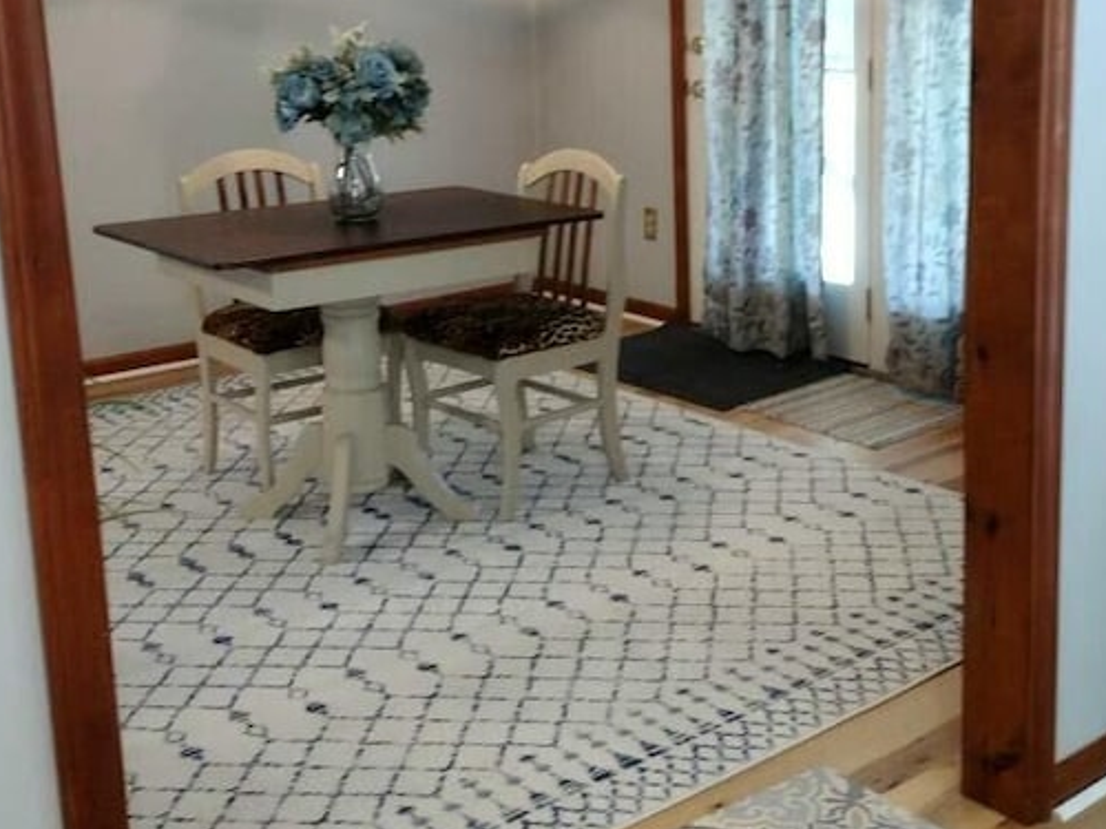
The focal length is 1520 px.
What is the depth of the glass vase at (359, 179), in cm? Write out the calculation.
Endpoints: (342, 146), (363, 225)
Physical size ≈ 21.2 cm
Size in the image = sqrt((363 - 342)^2 + (225 - 146)^2) = 82 px
Depth = focal length * physical size / size in the image = 1520 * 21.2 / 82 = 393.0 cm
